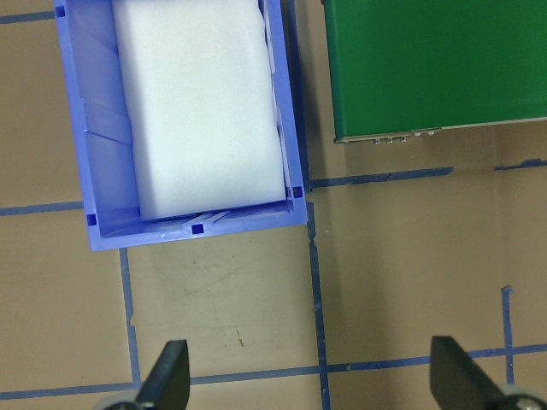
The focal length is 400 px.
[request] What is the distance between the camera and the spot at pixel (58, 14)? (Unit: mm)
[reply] 359 millimetres.
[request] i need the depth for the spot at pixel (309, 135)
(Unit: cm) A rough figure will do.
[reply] 49 centimetres.
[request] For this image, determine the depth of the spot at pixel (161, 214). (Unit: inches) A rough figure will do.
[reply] 18 inches.
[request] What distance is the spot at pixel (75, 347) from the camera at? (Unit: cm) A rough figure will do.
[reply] 51 centimetres.
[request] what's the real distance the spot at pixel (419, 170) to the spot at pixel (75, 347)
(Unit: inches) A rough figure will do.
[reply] 19 inches.
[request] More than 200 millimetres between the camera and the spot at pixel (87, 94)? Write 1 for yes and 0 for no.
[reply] 1
